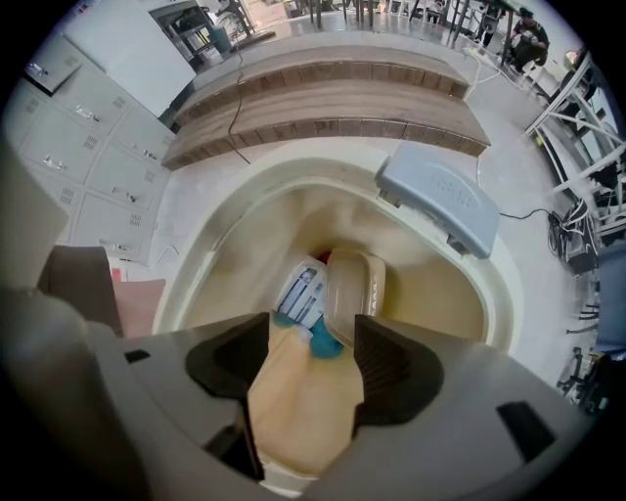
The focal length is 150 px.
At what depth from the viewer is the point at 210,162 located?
2.126 ft

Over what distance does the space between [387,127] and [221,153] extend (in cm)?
79.9

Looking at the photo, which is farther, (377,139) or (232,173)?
(232,173)

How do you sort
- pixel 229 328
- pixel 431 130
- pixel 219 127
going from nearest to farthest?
pixel 229 328 < pixel 431 130 < pixel 219 127

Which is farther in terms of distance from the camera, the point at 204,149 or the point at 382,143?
the point at 204,149

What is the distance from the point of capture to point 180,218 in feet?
2.048

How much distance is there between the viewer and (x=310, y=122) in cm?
47.5

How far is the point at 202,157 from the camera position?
25.43 inches

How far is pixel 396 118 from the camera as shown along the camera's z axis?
396mm

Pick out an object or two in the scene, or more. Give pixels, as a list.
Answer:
- open trash bin [211, 245]
- white printed packet [301, 289]
- container [353, 291]
- teal scrap [322, 339]

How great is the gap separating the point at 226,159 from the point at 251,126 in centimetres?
22.8

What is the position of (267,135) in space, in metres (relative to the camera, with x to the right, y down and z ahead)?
(-0.200, -0.481, 0.546)

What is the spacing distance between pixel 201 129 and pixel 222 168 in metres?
0.353

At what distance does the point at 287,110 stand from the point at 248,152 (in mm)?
261

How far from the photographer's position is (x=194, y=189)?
0.638 metres

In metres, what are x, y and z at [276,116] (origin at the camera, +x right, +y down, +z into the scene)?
(-0.152, -0.530, 0.488)

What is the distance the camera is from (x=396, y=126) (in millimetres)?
423

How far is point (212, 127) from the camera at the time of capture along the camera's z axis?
568 millimetres
